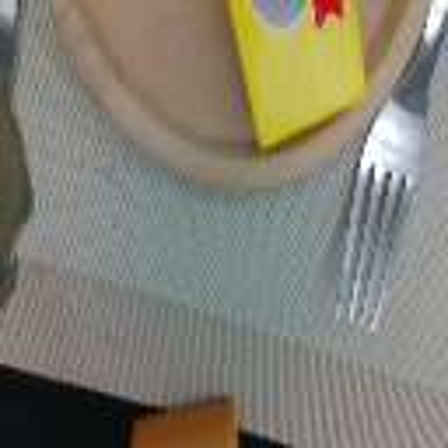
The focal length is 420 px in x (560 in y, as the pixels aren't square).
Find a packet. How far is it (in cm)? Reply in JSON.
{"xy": [302, 68], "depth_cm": 12.6}
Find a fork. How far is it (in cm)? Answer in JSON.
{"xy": [376, 218], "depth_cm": 16.8}
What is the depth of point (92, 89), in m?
0.148
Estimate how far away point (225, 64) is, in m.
0.144
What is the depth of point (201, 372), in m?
0.199
